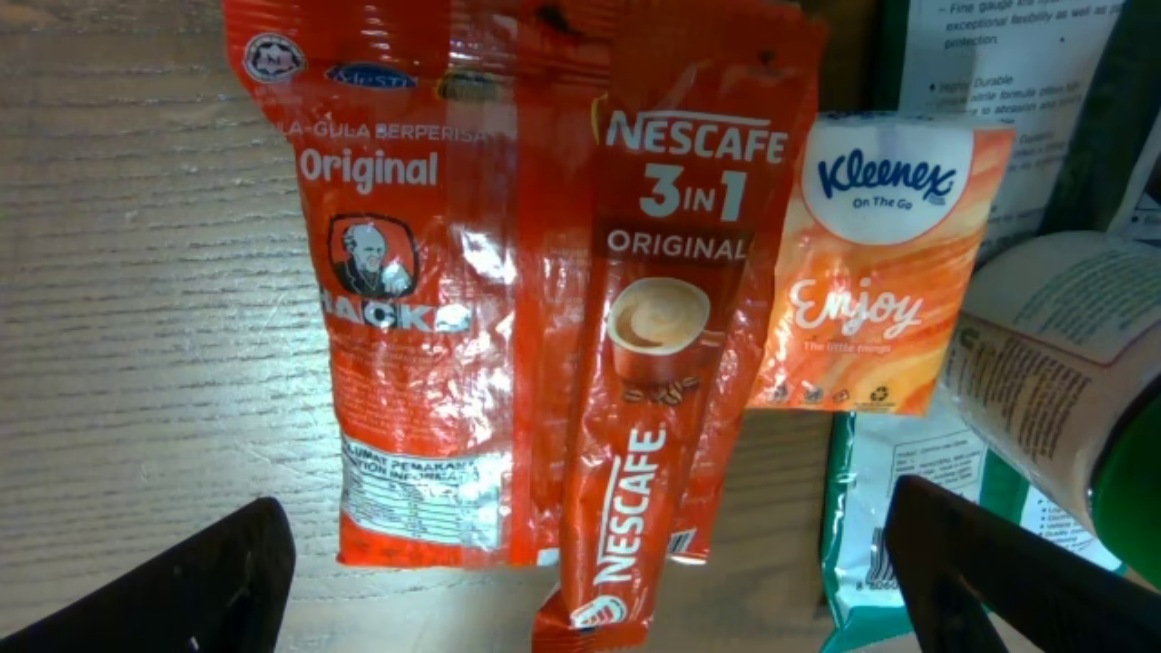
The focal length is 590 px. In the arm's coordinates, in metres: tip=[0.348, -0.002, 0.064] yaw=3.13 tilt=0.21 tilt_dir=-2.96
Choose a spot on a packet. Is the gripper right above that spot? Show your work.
Packet: pixel (900, 178)
Going straight down, the gripper lands at: (541, 424)
Offset right in the picture: about 0.081 m
Offset up in the picture: about 0.049 m
Picture right, in the arm's axes = (cos(yaw), sin(yaw)) = (cos(3.13), sin(3.13)) = (-1.000, 0.012)
Picture up, in the arm's axes = (-sin(yaw), cos(yaw)) = (-0.012, -1.000)
Move = offset right * picture right + offset up * picture up = 0.081 * (-1.000, 0.012) + 0.049 * (-0.012, -1.000) = (-0.082, -0.048) m
Goal = tip + move = (0.348, -0.002) + (-0.082, -0.048) = (0.266, -0.050) m
Length of the move = sqrt((-0.082)^2 + (-0.048)^2) = 0.095 m
Lined up (within 0.02 m)? 0.095 >= 0.02, so no
